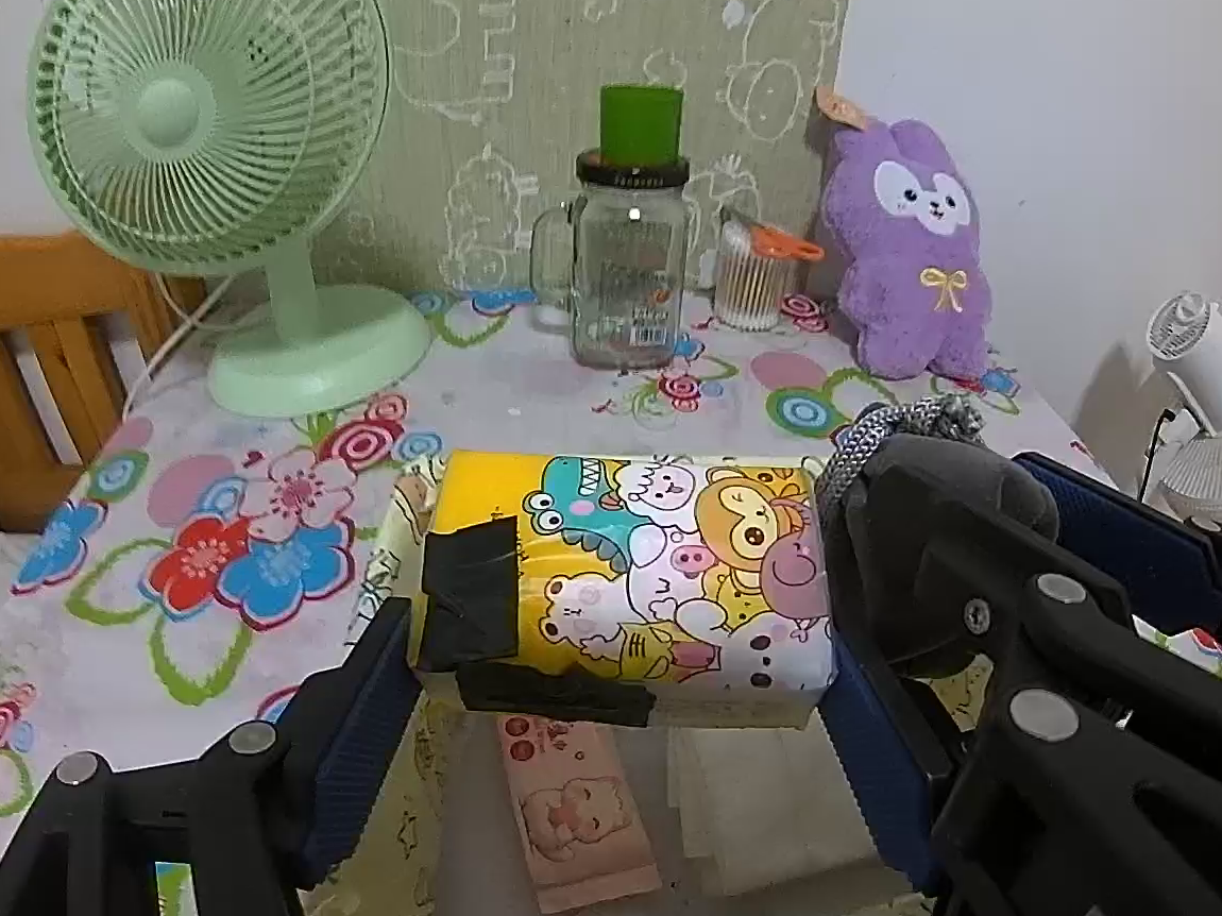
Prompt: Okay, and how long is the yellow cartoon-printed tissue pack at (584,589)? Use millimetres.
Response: 73

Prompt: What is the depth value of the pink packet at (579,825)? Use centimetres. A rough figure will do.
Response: 19

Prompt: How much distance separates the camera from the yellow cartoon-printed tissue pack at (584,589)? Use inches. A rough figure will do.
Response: 4

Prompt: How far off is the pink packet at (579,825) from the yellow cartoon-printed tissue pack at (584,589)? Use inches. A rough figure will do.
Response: 5

